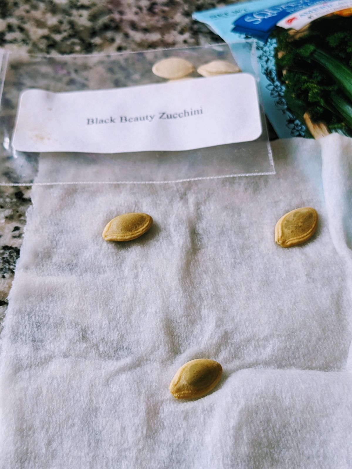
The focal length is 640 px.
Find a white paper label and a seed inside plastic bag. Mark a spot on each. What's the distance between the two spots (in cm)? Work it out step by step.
White paper label: at (141, 116), depth: about 18.3 cm
Seed inside plastic bag: at (218, 68), depth: about 19.0 cm
Difference across the image: about 2.7 cm
Depth difference = 19.0 - 18.3 = 0.7 cm
Total distance = sqrt(difference across the image^2 + depth difference^2) = sqrt(2.7^2 + 0.7^2) = 2.8 cm
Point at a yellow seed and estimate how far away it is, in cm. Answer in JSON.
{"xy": [196, 378], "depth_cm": 14.2}
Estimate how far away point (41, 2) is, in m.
0.223
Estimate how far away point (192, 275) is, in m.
0.158
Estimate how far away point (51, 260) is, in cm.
16.0
